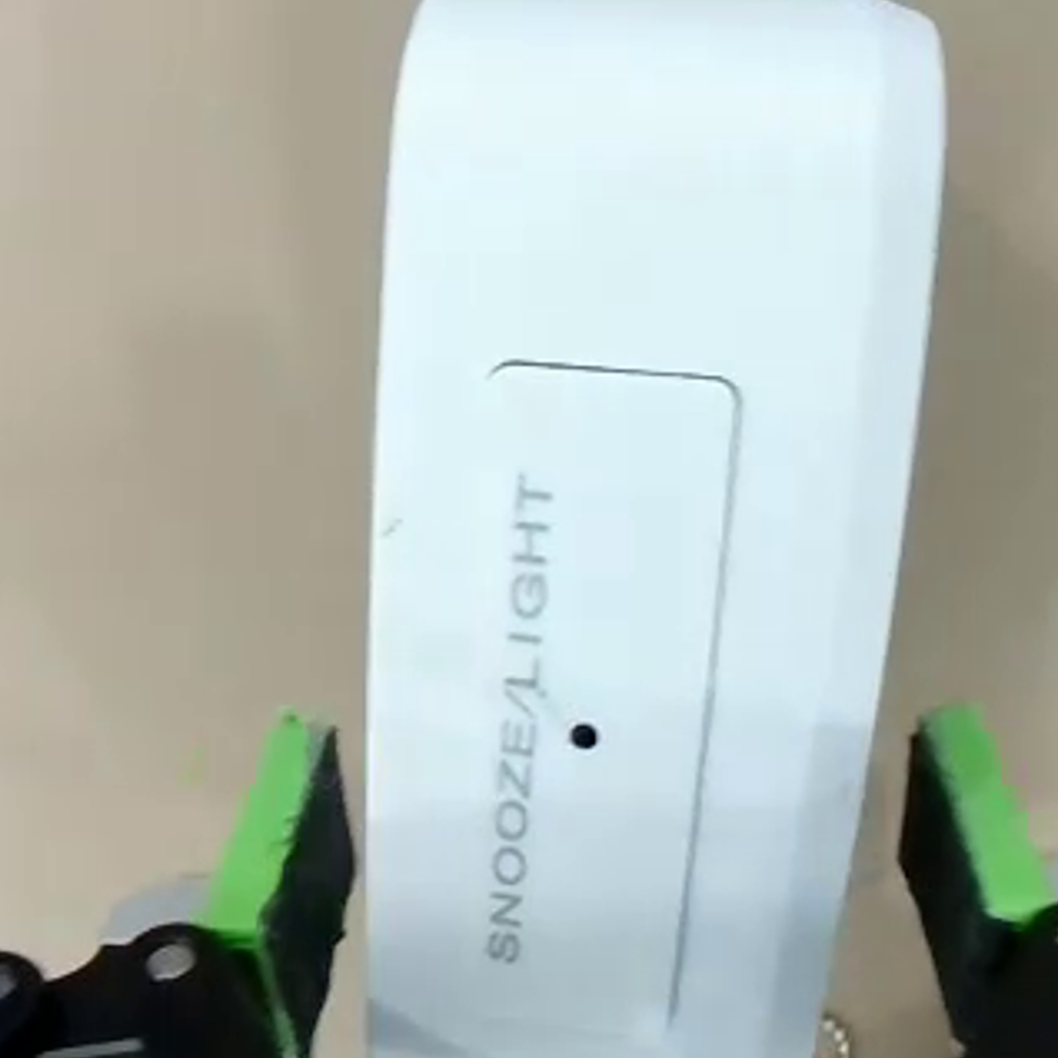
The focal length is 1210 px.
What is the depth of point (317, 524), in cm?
18.0
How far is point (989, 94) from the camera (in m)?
0.165
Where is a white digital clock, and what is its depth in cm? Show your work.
Pixel: (647, 281)
Edge pixels: (371, 563), (893, 597)
Span in the image = √((893 - 371)² + (597 - 563)²) = 523 px
Real span ≈ 4.6 cm
Distance from the camera = focal length × real span / span in the image = 1210 × 4.6 / 523 = 10.6 cm
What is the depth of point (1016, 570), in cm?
17.7
